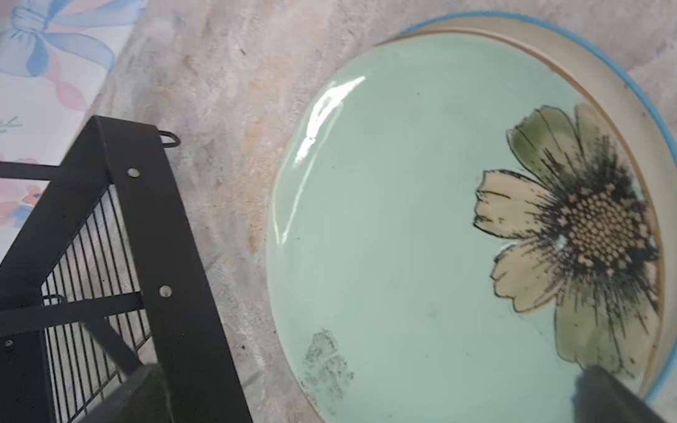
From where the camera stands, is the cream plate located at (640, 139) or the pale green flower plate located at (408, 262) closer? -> Going with the cream plate.
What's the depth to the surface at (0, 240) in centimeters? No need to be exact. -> The depth is 68 cm.
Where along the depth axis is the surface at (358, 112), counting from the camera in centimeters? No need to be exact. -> Estimated at 24 cm.
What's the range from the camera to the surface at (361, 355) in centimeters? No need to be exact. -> The surface at (361, 355) sits about 25 cm away.
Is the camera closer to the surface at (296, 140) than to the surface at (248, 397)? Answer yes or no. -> Yes.
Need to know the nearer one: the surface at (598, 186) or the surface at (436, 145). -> The surface at (598, 186), it seems.
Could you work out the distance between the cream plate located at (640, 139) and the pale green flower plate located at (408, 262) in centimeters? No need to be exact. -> Roughly 13 cm.
